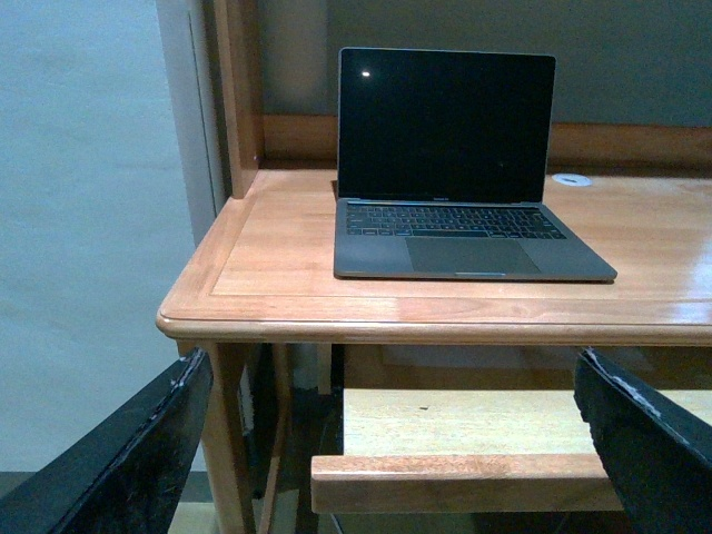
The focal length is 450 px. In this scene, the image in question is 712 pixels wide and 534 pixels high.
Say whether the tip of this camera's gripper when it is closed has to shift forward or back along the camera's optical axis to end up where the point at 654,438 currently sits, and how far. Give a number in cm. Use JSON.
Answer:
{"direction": "back", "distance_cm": 2.6}

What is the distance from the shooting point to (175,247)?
64.4 cm

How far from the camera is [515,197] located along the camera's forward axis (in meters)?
0.624

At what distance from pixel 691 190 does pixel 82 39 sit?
0.884m

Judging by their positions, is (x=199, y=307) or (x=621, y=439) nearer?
(x=621, y=439)

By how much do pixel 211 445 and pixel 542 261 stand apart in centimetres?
39.8

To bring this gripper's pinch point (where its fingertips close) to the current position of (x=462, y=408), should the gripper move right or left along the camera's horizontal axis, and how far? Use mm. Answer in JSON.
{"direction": "right", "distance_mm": 79}

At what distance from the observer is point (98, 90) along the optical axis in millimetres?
538

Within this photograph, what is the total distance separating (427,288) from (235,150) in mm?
332

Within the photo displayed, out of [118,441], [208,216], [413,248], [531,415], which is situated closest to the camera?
[118,441]

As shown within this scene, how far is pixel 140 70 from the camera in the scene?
53.0 cm

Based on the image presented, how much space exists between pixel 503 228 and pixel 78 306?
633 mm

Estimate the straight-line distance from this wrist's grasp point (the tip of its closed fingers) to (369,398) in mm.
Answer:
287

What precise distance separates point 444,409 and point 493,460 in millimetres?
66

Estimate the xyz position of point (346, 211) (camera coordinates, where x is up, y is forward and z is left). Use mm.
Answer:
(77, 557, 11)

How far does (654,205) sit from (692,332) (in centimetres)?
34.5

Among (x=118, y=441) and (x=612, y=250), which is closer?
(x=118, y=441)

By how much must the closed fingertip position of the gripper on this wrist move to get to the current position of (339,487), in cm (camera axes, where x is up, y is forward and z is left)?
(-12.3, 19.6, 2.0)

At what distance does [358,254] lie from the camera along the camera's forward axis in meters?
0.467

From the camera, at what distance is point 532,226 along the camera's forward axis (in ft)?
1.786

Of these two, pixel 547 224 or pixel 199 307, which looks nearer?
pixel 199 307

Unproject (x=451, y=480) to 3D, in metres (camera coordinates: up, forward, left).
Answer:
(-0.138, 0.296, -0.064)

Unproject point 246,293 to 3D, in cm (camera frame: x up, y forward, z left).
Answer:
(-1.8, 41.2, 10.1)

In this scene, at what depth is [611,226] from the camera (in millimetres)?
573

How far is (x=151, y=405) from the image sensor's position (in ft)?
0.256

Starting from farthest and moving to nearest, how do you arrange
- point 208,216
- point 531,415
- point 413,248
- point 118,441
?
1. point 208,216
2. point 413,248
3. point 531,415
4. point 118,441

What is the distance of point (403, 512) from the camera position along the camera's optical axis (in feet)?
1.021
